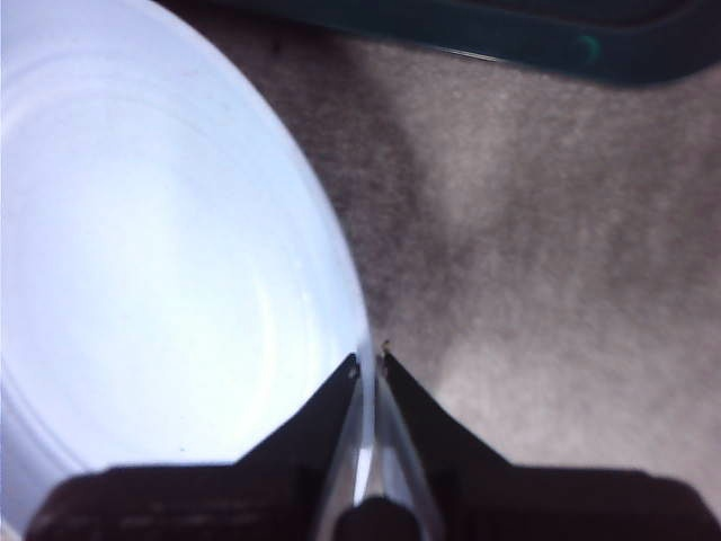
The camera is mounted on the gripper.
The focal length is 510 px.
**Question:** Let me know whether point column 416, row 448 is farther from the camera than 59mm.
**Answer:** Yes

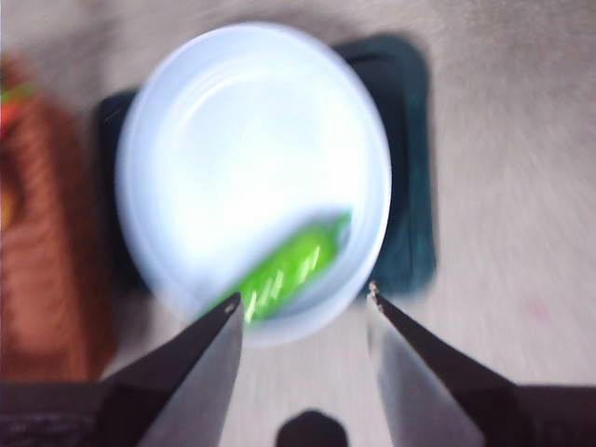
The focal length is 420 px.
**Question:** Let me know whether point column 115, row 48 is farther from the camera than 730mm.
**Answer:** No

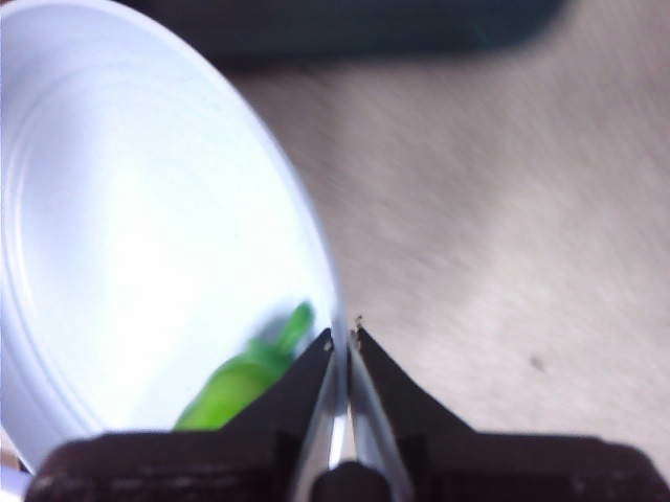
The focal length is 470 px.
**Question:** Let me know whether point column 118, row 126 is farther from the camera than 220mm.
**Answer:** No

